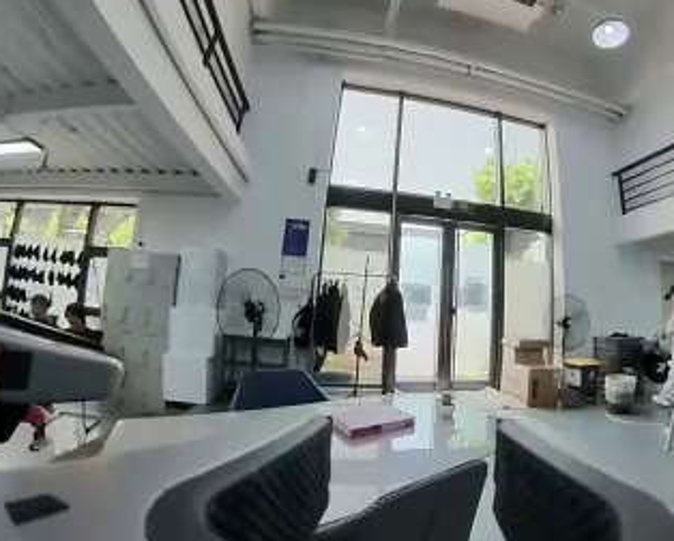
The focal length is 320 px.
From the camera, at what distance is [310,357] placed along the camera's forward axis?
3.849 metres

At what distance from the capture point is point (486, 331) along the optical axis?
172.98 inches

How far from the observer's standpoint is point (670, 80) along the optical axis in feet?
9.479

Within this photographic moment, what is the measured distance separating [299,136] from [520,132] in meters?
3.743

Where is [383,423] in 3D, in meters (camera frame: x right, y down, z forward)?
(0.131, 0.486, 0.966)

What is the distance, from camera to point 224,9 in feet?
10.536

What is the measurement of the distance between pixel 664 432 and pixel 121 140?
21.204 feet

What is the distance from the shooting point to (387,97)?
15.745 feet

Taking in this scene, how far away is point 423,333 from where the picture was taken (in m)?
4.407

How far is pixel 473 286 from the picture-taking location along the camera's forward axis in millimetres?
4471

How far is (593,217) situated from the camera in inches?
167.95

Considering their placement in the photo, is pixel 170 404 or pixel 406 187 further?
pixel 406 187

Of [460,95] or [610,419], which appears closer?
[610,419]

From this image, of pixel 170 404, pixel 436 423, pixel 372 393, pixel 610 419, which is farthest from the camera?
pixel 372 393

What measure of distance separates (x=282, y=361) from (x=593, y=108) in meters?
6.376

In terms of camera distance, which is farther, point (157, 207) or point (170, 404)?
point (157, 207)

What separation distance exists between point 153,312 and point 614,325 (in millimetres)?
6662

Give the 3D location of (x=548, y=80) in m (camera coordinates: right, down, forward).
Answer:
(3.460, -3.326, 4.279)

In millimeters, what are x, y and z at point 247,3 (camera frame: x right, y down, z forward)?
(-1395, -3599, 3772)

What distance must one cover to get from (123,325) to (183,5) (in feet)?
10.898

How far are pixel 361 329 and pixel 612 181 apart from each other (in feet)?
16.660

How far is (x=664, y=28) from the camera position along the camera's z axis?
276.1 centimetres

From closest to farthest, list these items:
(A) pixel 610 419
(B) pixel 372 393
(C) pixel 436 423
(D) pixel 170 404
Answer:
1. (C) pixel 436 423
2. (A) pixel 610 419
3. (D) pixel 170 404
4. (B) pixel 372 393
